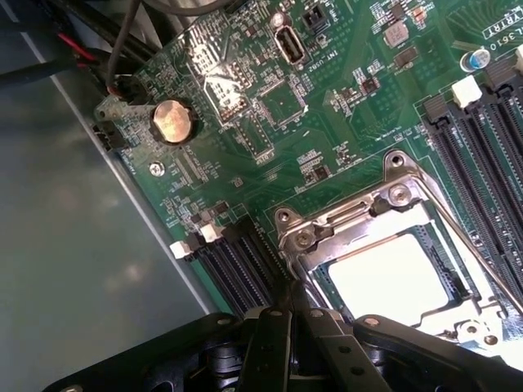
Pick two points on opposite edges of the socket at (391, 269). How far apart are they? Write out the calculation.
Real size ~ 6.0 cm
Opposite edges: (341, 301), (459, 228)
Size in the image = sqrt((459 - 341)**2 + (301 - 228)**2) = 139 px
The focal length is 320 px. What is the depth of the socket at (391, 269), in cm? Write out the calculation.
Distance = focal length * real size / size in the image = 320 * 6.0 / 139 = 13.8 cm
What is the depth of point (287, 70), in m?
0.135
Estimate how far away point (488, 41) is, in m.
0.114
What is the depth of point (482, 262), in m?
0.134
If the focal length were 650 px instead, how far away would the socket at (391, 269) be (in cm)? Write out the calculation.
Distance = focal length * real size / size in the image = 650 * 6.0 / 139 = 28.1 cm
